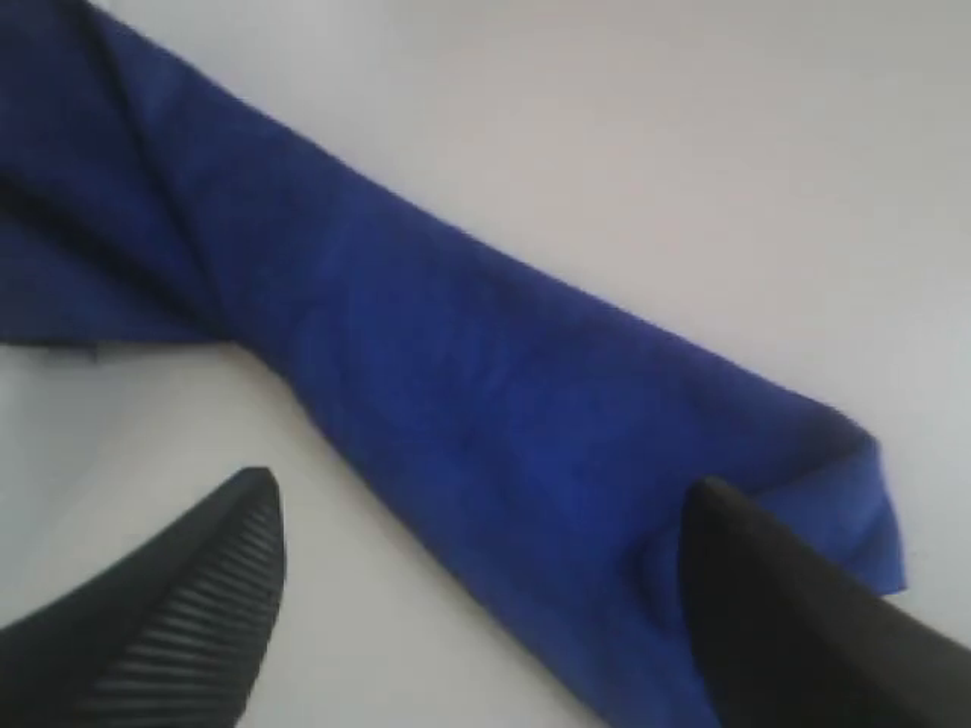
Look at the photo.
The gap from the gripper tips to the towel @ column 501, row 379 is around 0.209 m.
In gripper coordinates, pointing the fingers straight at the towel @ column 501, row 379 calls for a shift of 0.011 m to the right and 0.063 m down.
